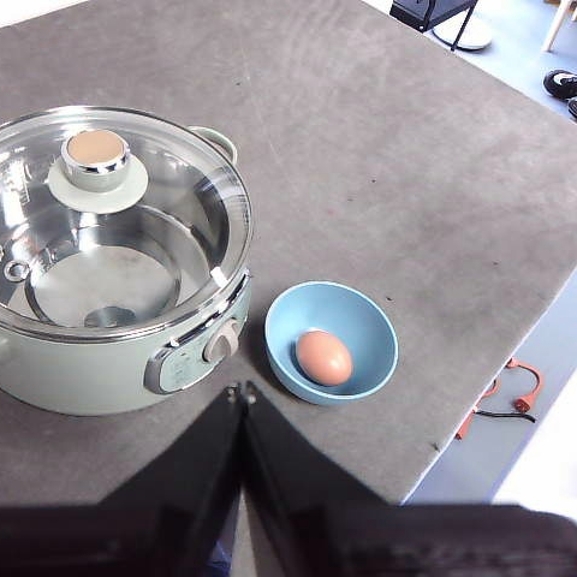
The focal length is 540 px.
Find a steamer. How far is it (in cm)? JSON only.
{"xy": [77, 362], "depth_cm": 37.1}
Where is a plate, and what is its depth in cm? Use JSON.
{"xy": [367, 331], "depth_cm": 51.2}
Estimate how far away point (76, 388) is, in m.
0.402
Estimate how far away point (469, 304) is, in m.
0.596
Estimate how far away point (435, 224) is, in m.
0.661
